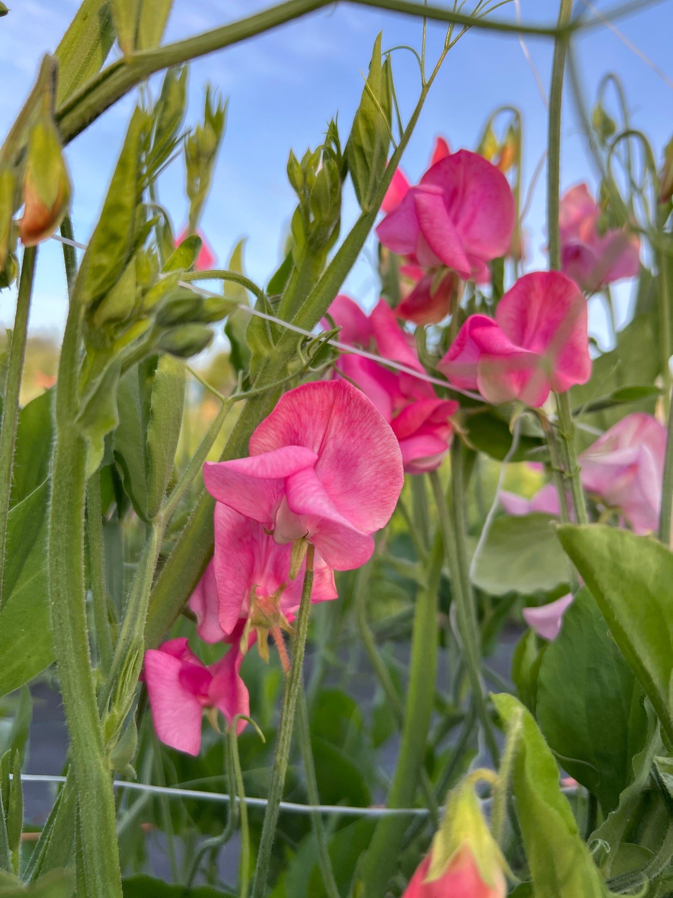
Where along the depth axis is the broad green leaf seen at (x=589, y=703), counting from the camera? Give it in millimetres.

It's about 293 mm away.

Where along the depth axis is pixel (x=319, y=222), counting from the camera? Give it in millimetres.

It's about 279 mm away.

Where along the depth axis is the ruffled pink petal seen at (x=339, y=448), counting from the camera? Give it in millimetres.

It's about 255 mm away.

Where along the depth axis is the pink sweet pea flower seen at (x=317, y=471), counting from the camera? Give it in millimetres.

It's about 257 mm away.

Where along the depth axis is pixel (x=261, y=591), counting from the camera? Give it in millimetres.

It's about 274 mm away.

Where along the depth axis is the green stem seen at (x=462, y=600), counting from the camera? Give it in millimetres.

It's about 346 mm away.

